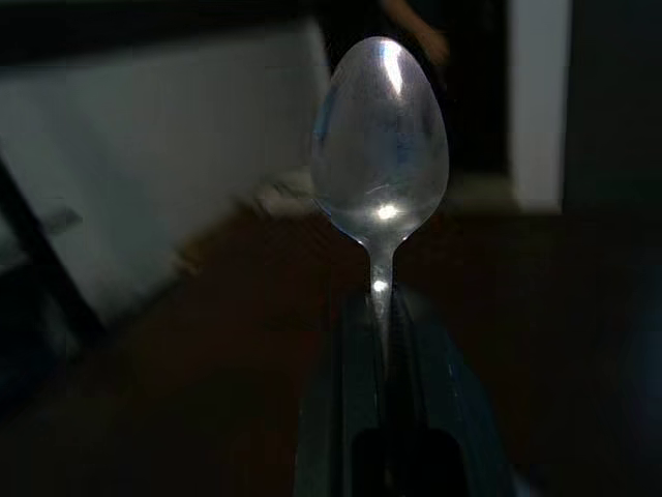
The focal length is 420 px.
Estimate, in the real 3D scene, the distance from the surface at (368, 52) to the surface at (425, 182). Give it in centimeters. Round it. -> 4 centimeters
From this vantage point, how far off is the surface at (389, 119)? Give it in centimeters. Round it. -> 12 centimeters
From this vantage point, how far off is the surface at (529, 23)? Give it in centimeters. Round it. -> 91 centimeters
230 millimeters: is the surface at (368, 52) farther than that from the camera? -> no
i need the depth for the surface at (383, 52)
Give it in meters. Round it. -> 0.12 meters
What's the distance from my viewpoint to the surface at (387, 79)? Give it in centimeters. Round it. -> 12 centimeters
